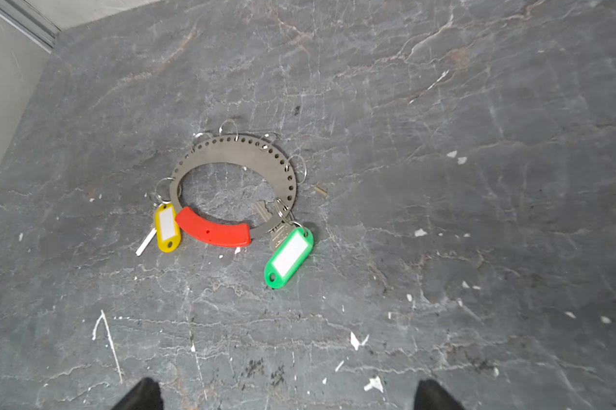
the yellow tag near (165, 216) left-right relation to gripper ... left
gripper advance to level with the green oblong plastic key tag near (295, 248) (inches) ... 5.3
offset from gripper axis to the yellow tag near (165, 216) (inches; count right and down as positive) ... [-4.4, 2.2]
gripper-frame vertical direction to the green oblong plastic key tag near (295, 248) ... down
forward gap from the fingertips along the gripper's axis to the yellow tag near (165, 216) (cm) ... 20.8
